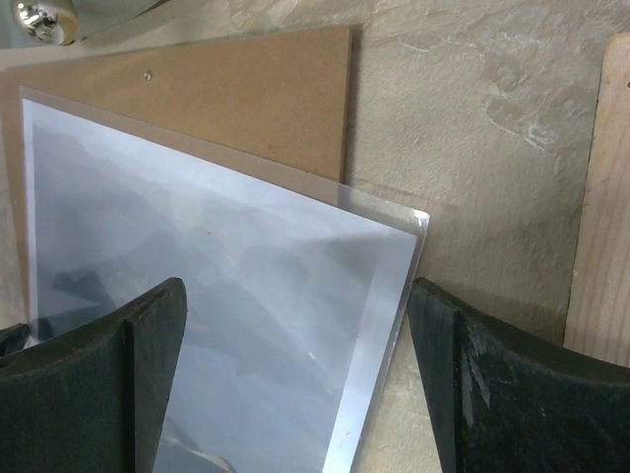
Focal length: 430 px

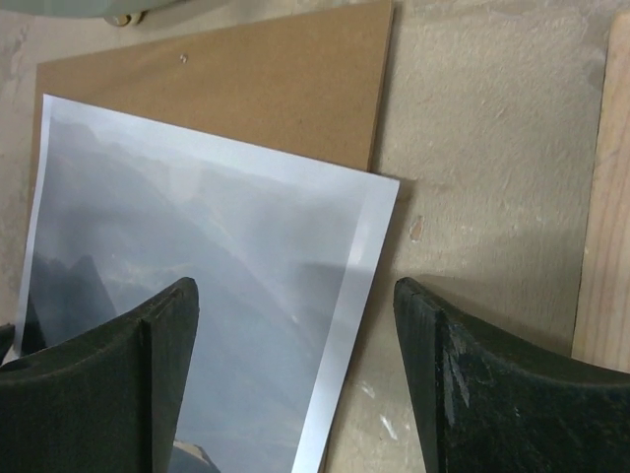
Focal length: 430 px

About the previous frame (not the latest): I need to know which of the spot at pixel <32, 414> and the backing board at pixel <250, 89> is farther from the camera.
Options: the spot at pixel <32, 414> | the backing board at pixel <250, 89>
the backing board at pixel <250, 89>
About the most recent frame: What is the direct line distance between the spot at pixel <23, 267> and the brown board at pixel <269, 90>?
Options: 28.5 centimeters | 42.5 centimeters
28.5 centimeters
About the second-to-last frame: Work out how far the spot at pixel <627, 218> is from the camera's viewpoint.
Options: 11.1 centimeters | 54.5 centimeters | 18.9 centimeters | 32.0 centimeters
11.1 centimeters
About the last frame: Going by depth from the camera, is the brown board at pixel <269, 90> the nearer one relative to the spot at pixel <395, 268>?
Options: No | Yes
No
